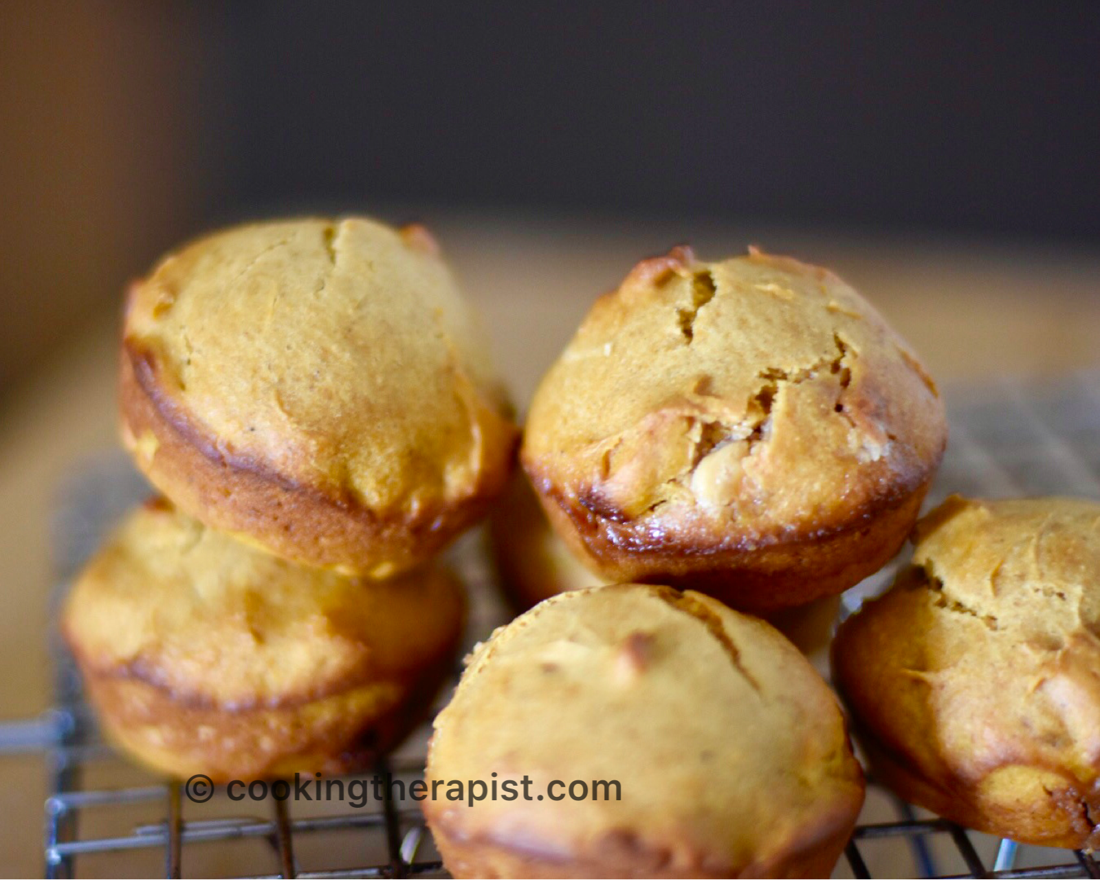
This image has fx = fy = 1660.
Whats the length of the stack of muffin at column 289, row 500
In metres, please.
about 0.101 m

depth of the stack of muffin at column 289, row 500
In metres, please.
about 0.278 m

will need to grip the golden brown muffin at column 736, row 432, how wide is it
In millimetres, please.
about 68 mm

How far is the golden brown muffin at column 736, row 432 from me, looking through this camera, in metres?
about 0.265 m

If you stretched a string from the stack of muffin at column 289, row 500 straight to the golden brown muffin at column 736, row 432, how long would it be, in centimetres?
about 7.6 cm

